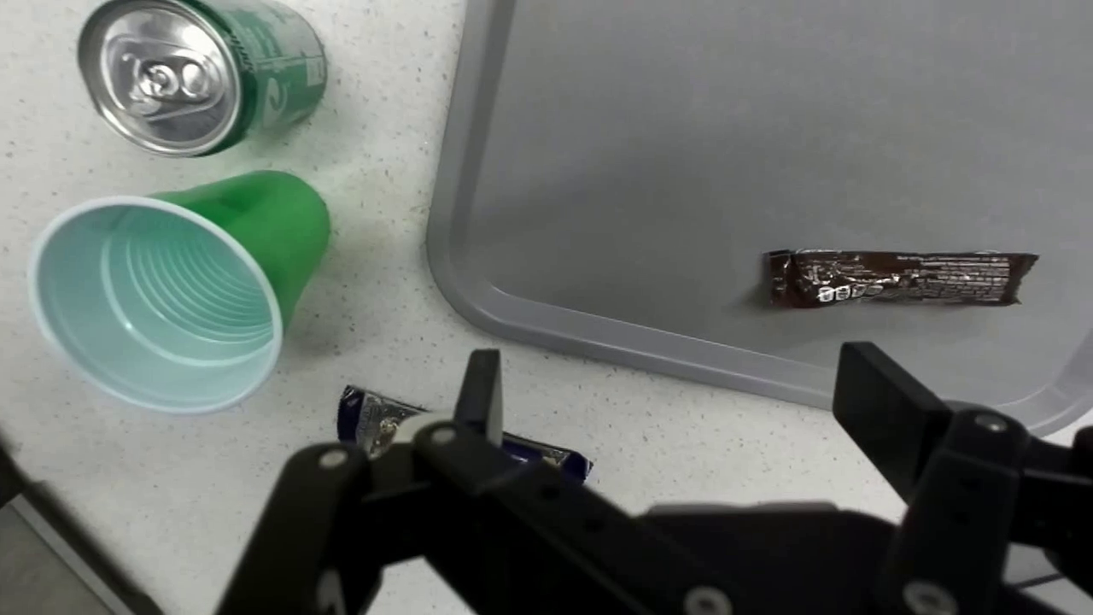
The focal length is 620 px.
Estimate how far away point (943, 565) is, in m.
0.073
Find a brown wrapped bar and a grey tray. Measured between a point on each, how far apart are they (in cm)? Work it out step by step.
Brown wrapped bar: pixel (900, 279), depth ≈ 33.5 cm
Grey tray: pixel (684, 153), depth ≈ 32.9 cm
Offset in the image plane ≈ 13.5 cm
Depth offset = 33.5 - 32.9 = 0.6 cm
Straight-line distance = √(offset in the image plane² + depth offset²) = √(13.5² + 0.6²) = 13.5 cm
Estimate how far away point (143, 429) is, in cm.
40.3
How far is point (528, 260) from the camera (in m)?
0.355
